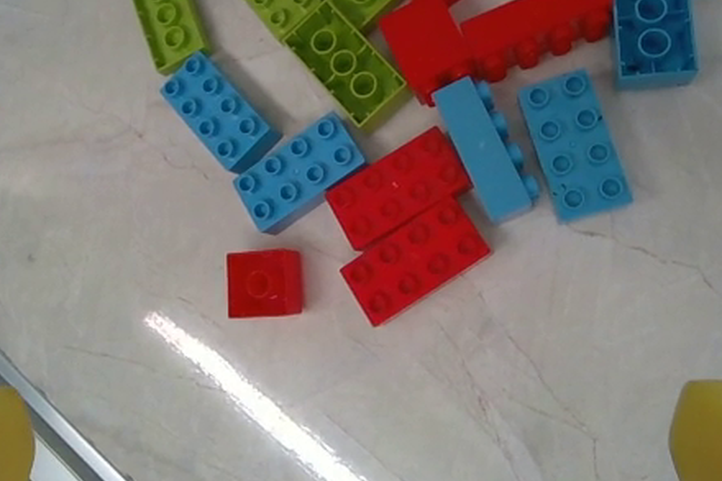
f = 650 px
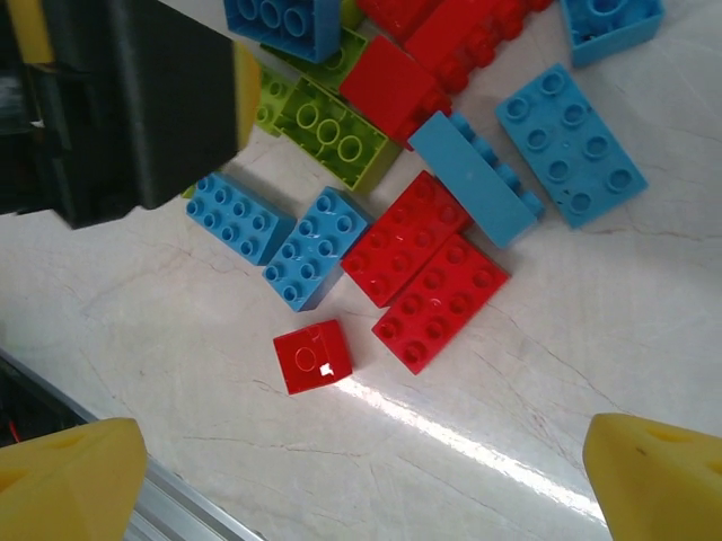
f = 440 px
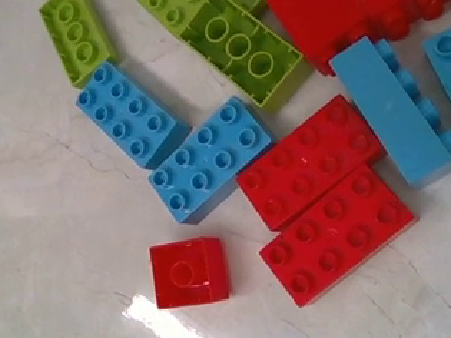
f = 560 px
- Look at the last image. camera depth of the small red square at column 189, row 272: 27.7 cm
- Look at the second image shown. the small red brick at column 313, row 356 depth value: 23.2 cm
